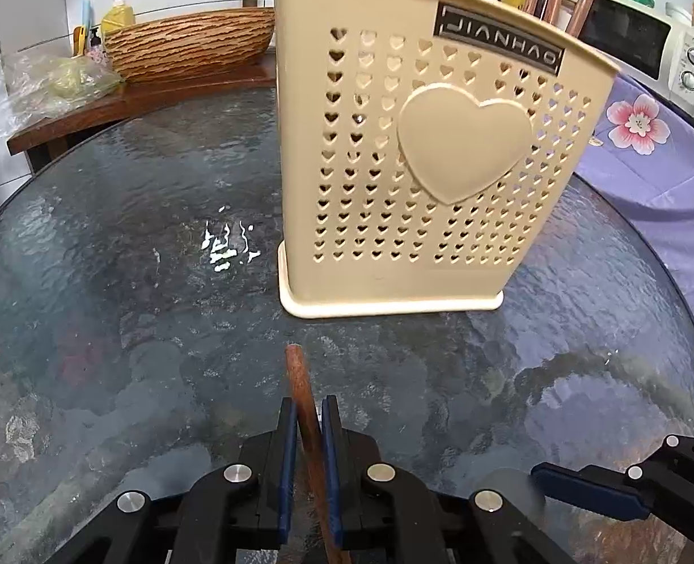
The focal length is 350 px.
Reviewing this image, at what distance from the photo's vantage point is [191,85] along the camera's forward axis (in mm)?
522

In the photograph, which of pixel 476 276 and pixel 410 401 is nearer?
pixel 410 401

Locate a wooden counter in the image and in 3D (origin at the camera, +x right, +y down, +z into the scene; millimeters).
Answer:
(131, 106), at (-380, -337, 488)

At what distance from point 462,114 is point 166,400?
0.551ft

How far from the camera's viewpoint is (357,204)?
13.3 cm

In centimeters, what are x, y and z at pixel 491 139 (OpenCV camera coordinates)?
(5.5, -5.4, 11.6)

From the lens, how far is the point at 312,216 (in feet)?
0.44

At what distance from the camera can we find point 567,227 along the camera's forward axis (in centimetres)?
30.4

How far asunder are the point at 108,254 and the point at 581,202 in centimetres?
49.9

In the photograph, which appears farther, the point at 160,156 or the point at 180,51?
the point at 180,51

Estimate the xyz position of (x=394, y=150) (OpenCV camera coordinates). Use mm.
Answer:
(17, -47, 117)

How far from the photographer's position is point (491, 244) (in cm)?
16.1

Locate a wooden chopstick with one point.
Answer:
(301,389)

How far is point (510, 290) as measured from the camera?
0.22 meters

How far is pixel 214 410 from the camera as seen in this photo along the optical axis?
136 millimetres

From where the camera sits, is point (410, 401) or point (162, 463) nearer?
point (162, 463)

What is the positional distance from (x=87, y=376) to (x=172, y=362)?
4.9 cm

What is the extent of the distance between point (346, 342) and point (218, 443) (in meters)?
0.08

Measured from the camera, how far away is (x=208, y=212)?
23.8 cm
